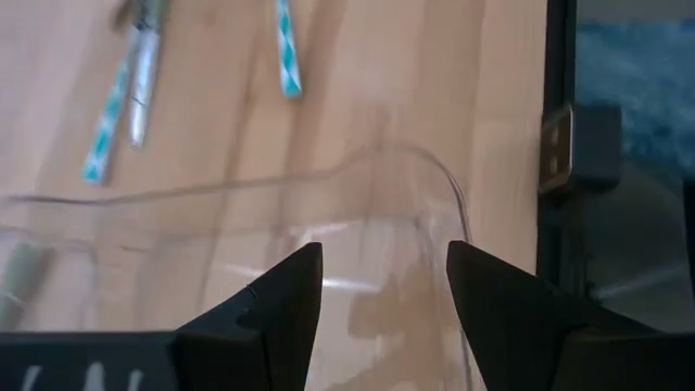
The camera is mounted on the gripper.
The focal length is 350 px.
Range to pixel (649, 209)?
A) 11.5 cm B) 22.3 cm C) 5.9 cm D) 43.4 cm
B
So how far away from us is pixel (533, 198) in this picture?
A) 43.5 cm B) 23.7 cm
B
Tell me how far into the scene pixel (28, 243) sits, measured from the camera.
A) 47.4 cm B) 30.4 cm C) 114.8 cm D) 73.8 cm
B
